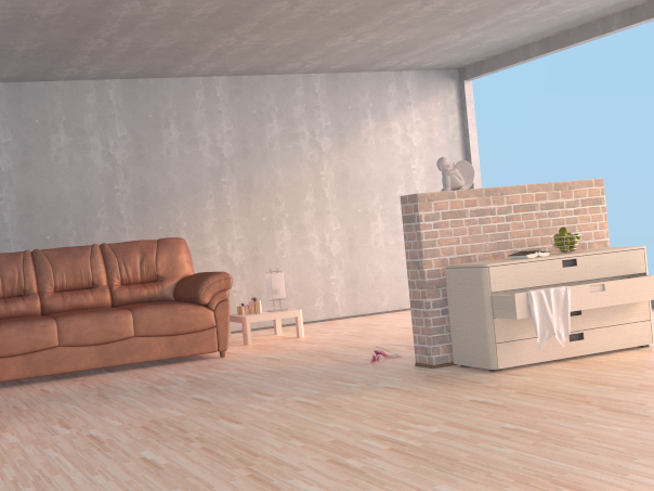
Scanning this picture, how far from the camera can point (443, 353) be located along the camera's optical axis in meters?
5.89

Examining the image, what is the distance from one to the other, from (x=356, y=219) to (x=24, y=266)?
3.63m

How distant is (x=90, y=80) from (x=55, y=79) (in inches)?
13.2

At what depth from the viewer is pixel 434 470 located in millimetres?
3434

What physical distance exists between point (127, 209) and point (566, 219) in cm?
416

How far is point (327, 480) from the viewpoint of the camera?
3406mm

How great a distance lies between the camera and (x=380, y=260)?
9.90m

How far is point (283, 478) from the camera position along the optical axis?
3481 millimetres

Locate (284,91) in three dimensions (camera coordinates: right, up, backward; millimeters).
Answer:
(-425, 1517, -9479)

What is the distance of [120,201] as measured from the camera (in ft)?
28.6

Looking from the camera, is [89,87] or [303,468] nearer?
[303,468]

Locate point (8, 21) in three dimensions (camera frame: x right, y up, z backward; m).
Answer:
(-2.11, 1.49, -6.21)

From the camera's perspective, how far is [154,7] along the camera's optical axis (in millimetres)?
6291

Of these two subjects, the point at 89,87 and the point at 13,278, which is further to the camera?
the point at 89,87

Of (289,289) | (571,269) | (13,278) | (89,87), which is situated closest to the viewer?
(571,269)

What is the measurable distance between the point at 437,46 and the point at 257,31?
214 cm

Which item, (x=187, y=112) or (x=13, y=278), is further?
(x=187, y=112)

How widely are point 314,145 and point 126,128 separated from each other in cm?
192

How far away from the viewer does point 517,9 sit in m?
7.67

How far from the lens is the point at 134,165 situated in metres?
8.79

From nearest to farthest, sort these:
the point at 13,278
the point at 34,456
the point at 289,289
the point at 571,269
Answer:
the point at 34,456 → the point at 571,269 → the point at 13,278 → the point at 289,289

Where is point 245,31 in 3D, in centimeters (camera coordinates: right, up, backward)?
(-63, 164, -736)

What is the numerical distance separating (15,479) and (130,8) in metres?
3.52
